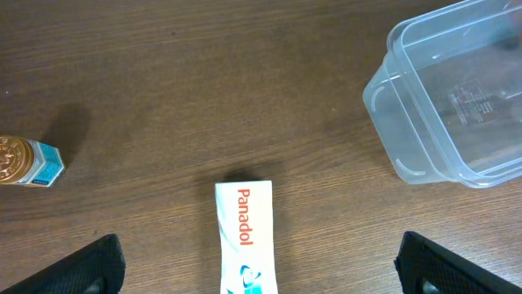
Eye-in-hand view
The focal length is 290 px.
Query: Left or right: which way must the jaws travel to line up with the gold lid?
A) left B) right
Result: A
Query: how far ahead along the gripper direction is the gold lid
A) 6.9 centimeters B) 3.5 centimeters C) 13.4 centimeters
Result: C
